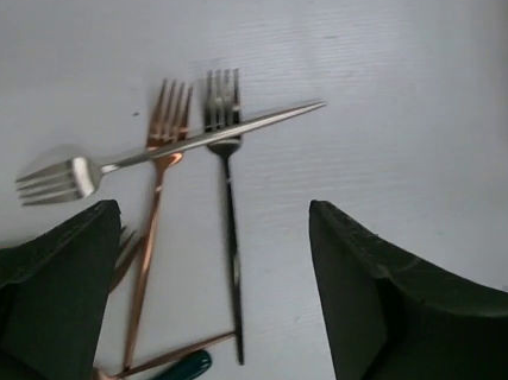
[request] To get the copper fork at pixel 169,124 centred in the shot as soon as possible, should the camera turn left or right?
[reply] Left.
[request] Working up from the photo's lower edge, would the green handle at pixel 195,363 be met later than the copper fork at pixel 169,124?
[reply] No.
